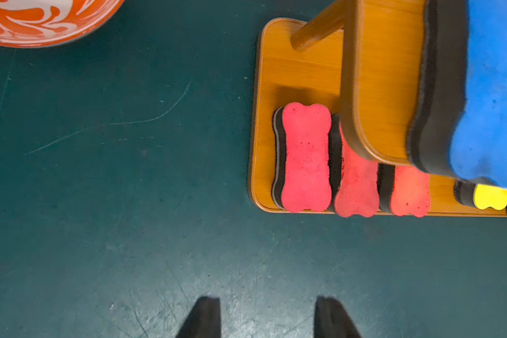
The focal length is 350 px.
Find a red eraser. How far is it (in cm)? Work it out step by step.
Position in the image: (300, 192)
Edge pixels: (276, 157), (328, 157)
Size in the image = 328 − 276 = 52 px
Physical size ≈ 3.6 cm
Depth = focal length × physical size ÷ size in the image = 350 × 3.6 ÷ 52 = 24.2 cm
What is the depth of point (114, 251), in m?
0.227
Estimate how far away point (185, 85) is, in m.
0.248
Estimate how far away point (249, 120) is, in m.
0.261
